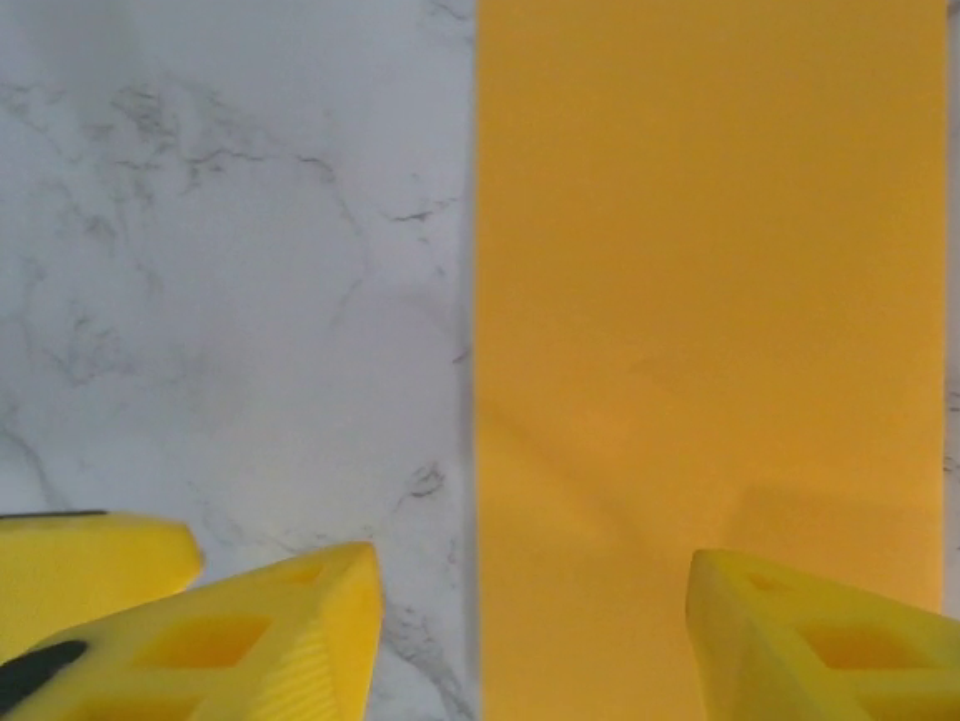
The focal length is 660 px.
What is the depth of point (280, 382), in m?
0.207
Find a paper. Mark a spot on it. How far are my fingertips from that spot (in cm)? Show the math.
Where the fingertips would meet: at (536, 579), depth: about 9.3 cm
Paper: at (711, 97), depth: about 13.0 cm
Ahead = object depth - fingertip depth = 13.0 - 9.3 = 3.7 cm
Right of the fingertips: about 3.5 cm
Down from the fingertips: about -8.2 cm
Straight-line distance = sqrt(ahead^2 + right^2 + down^2) = sqrt(3.7^2 + 3.5^2 + (-8.2)^2) = 9.7 cm
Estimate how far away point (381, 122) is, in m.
0.178
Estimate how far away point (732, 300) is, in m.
0.130
